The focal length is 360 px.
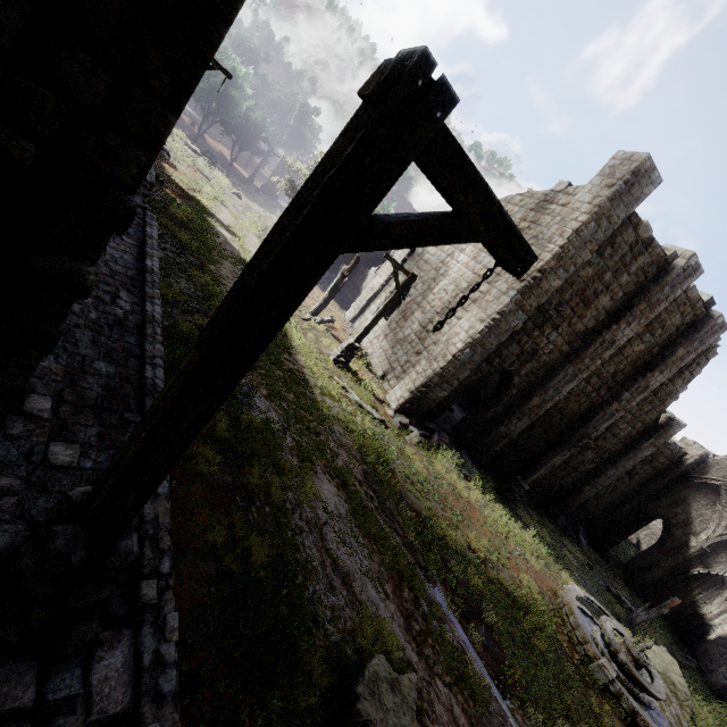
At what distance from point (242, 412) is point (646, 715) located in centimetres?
1243

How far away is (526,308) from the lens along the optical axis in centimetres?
1380

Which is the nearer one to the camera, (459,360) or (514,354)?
(459,360)

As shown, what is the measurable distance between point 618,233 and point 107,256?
1607cm

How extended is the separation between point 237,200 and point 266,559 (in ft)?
98.5

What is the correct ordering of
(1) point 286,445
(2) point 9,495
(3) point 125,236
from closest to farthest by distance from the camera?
(2) point 9,495
(1) point 286,445
(3) point 125,236

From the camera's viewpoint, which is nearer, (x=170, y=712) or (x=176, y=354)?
(x=170, y=712)

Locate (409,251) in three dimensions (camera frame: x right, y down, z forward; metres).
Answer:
(2.72, -6.60, 21.45)

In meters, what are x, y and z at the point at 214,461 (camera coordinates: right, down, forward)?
(-2.70, 1.78, 6.58)

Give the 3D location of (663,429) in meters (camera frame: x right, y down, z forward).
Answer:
(16.60, 3.67, 20.08)

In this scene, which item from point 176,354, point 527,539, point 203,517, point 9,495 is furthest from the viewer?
point 527,539

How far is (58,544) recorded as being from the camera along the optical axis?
245cm

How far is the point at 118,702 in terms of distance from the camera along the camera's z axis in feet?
9.73

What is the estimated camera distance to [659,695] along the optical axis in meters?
9.76

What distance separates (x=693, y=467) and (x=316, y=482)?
26.6 m

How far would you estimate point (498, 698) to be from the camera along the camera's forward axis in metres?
6.69

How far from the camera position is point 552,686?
8023 millimetres

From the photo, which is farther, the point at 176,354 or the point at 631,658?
the point at 631,658

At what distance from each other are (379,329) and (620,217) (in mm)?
11578

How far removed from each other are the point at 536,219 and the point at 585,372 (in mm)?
7019

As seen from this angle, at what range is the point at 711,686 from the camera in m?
17.6

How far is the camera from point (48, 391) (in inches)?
182

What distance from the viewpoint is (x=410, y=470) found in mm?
11711
